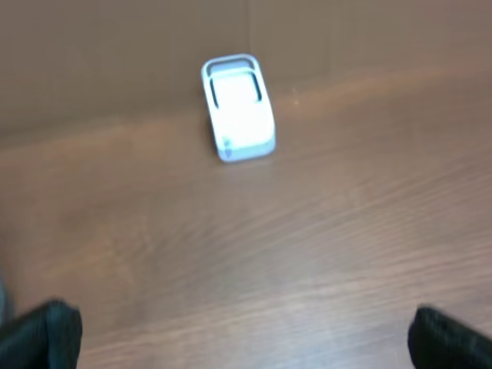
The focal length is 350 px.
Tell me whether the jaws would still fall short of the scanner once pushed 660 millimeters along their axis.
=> no
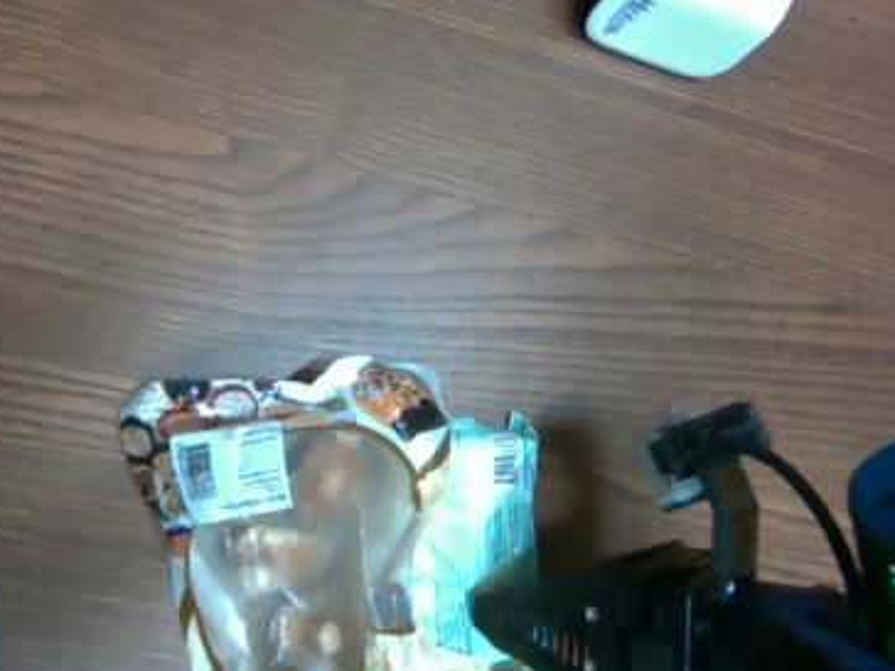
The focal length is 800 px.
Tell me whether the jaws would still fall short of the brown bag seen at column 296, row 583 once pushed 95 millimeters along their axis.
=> yes
